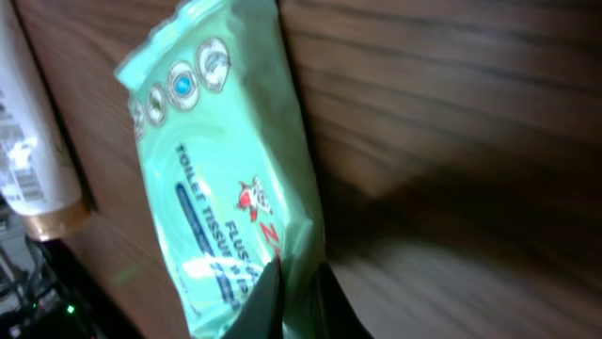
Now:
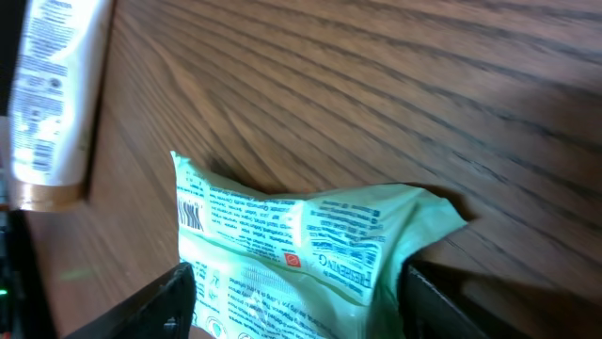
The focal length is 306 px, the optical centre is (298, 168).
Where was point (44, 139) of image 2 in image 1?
[22, 169]
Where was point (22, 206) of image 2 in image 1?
[41, 237]
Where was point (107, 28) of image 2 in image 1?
[19, 24]
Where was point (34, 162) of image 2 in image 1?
[25, 194]
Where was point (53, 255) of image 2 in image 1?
[97, 266]
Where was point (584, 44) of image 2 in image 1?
out of view
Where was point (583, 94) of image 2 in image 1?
out of view
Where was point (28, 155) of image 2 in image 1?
[16, 190]
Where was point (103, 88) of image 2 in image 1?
[53, 95]
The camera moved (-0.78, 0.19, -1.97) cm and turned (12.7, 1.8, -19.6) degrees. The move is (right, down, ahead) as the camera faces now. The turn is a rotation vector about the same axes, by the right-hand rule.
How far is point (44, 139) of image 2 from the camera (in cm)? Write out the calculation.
In image 1: (22, 169)
Lens distortion: small
Corrected for the turn = (22, 169) rotated by (-12.7, -1.8, 19.6) degrees = (11, 140)
Disparity in x = 11 - 44 = -33 px
Pixels from centre = 11 - 298 = -287 px
Depth = (focal length × move right - pixels from centre × move ahead) / disparity = (306 × (-0.78) - (-287) × (-1.97)) / (-33) = (-238.68 - 565.39) / (-33) = -804.07 / (-33) = 24.4 cm
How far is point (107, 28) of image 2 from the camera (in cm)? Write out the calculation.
In image 1: (19, 24)
Lens distortion: small
Corrected for the turn = (19, 24) rotated by (-12.7, -1.8, 19.6) degrees = (80, 19)
Disparity in x = 80 - 107 = -27 px
Pixels from centre = 80 - 298 = -218 px
Depth = (focal length × move right - pixels from centre × move ahead) / disparity = (306 × (-0.78) - (-218) × (-1.97)) / (-27) = (-238.68 - 429.46) / (-27) = -668.14 / (-27) = 24.7 cm
